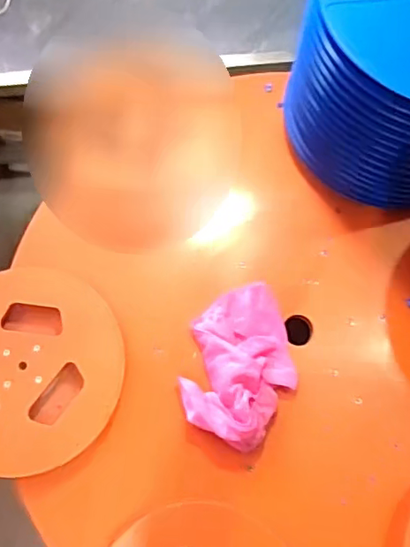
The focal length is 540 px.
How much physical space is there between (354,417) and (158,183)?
17.37 inches

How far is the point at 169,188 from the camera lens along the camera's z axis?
0.833m

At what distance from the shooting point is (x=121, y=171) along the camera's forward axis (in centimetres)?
83.1

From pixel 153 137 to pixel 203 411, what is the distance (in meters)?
0.421

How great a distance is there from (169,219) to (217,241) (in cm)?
8.2

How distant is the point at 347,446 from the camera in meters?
0.759

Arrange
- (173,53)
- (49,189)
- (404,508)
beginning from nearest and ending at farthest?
(404,508), (49,189), (173,53)

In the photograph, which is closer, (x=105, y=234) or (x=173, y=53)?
(x=105, y=234)

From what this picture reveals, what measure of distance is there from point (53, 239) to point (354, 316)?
45.7cm

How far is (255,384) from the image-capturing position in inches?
29.02

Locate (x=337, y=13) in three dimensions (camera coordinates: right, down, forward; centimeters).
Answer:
(14.8, -29.1, 59.6)

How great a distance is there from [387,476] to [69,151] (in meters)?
0.644

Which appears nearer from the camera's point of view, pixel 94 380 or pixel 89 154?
pixel 94 380

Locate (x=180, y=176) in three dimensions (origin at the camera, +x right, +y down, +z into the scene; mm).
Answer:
(-38, -152, 836)

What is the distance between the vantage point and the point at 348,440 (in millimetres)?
761

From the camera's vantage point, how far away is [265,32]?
96.6 centimetres

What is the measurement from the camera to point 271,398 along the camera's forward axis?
2.468ft

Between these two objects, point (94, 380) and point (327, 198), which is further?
point (327, 198)

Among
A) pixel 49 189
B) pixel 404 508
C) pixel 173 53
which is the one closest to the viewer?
pixel 404 508

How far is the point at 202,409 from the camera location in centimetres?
72.5

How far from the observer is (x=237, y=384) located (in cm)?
73.1

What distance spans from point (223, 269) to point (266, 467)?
280 mm

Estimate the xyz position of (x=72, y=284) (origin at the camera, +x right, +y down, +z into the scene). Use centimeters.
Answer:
(-19.1, 1.5, 78.1)
